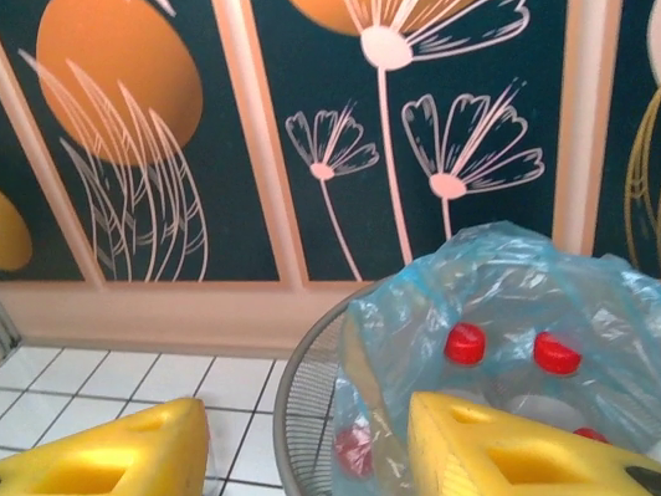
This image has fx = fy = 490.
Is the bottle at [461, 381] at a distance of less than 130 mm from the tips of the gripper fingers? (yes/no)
no

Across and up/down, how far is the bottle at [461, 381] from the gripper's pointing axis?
122 mm to the right / 185 mm down

